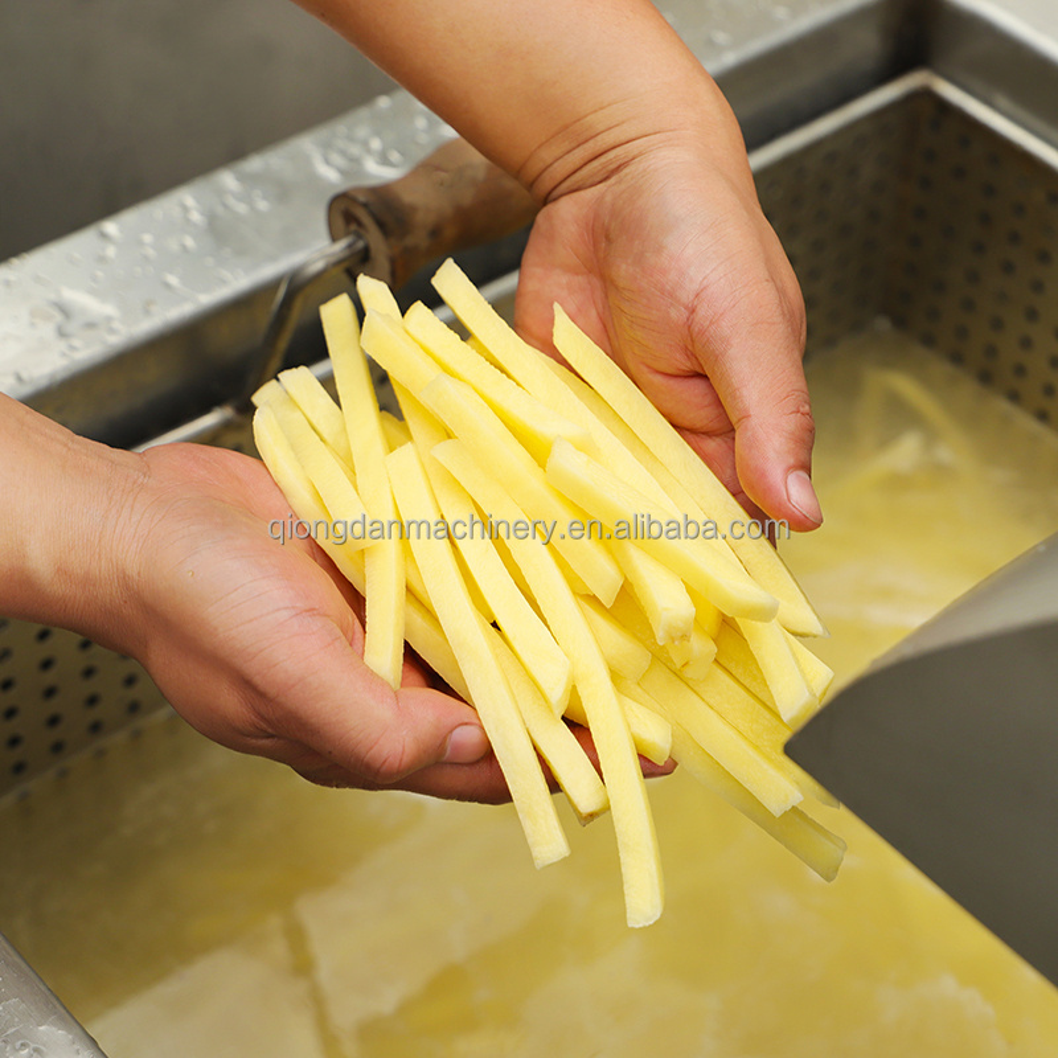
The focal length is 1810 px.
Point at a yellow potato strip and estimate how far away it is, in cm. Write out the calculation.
Pixel: (589, 691)
Edge pixels: (458, 441), (660, 913)
Size in the image = √((660 − 458)² + (913 − 441)²) = 513 px
Actual size ≈ 13.0 cm
Depth = focal length × actual size / size in the image = 1810 × 13.0 / 513 = 45.9 cm
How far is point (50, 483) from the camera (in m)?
0.481
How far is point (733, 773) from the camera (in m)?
0.458
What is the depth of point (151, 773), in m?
0.616
